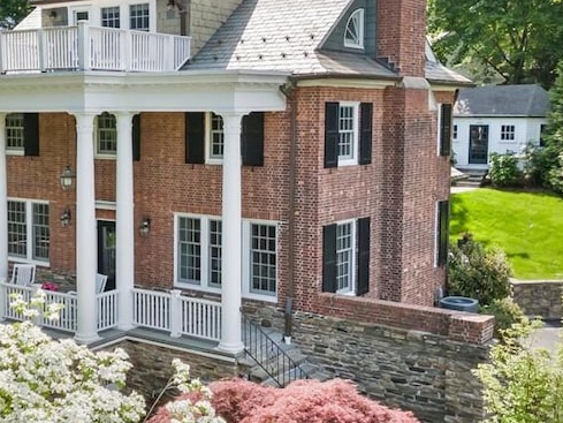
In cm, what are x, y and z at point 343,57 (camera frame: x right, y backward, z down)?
(138, -1784, -350)

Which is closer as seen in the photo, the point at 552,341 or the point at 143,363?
the point at 143,363

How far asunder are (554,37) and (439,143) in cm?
2269

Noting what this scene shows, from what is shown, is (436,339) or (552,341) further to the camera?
(552,341)

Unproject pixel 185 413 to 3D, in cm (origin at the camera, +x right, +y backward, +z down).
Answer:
(-99, -801, 208)

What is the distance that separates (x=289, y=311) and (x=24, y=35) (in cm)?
826

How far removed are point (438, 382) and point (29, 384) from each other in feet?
31.9

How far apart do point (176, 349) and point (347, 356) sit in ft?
11.6

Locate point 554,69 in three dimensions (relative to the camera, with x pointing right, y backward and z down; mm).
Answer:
(14434, -43780, -7616)

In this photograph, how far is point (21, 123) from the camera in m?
20.2

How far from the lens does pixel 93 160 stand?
1747 cm

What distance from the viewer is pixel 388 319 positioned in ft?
52.3

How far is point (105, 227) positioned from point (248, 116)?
493cm

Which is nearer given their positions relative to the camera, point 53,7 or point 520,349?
point 520,349

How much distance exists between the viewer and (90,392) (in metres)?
7.88

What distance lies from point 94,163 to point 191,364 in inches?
247

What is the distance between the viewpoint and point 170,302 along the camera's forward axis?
16.2 meters

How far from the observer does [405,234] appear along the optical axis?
1922 cm

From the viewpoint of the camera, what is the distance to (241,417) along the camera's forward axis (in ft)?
38.6

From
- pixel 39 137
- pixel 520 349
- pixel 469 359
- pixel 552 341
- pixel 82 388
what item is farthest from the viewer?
pixel 552 341

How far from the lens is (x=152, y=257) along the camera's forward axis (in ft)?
60.7

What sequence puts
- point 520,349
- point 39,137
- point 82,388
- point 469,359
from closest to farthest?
1. point 82,388
2. point 520,349
3. point 469,359
4. point 39,137

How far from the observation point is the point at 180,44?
18.0m
